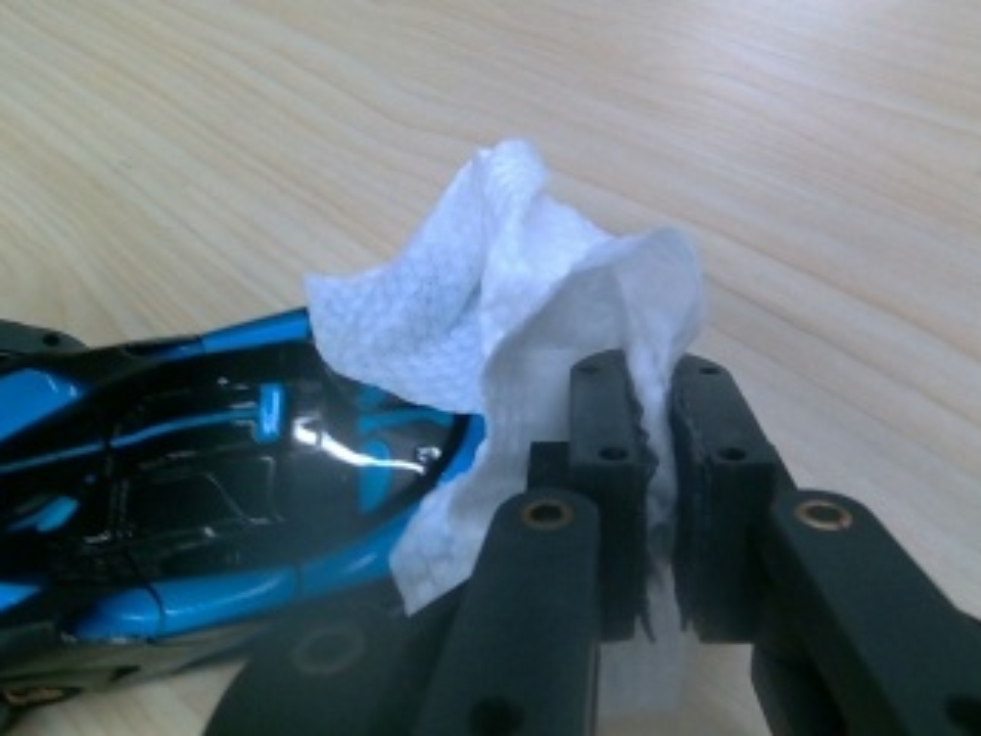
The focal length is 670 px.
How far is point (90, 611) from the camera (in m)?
0.111
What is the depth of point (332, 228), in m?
0.186
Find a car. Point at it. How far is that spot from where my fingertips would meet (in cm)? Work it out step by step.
Where the fingertips would meet: pixel (637, 405), depth ~ 11.2 cm
Car: pixel (185, 483), depth ~ 11.1 cm
Forward = object depth - fingertip depth = 11.1 - 11.2 = -0.1 cm
Right of the fingertips ~ -7.6 cm
Down from the fingertips ~ 1.3 cm
Distance = sqrt(forward**2 + right**2 + down**2) = sqrt((-0.1)**2 + (-7.6)**2 + 1.3**2) = 7.7 cm
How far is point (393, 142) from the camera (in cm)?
20.2
